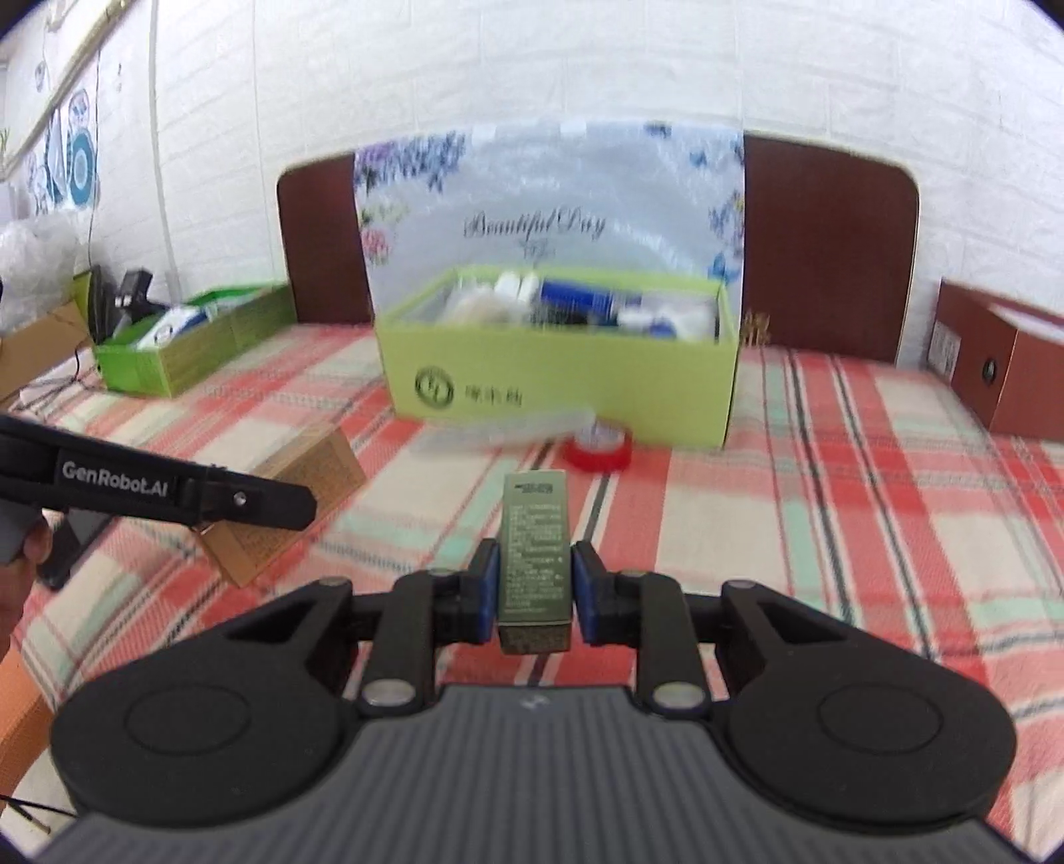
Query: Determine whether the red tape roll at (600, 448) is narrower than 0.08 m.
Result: yes
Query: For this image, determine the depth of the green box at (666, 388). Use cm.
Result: around 33.4 cm
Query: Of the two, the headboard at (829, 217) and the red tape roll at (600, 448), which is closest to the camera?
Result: the red tape roll
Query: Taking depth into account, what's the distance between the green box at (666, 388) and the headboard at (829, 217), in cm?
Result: around 31.7 cm
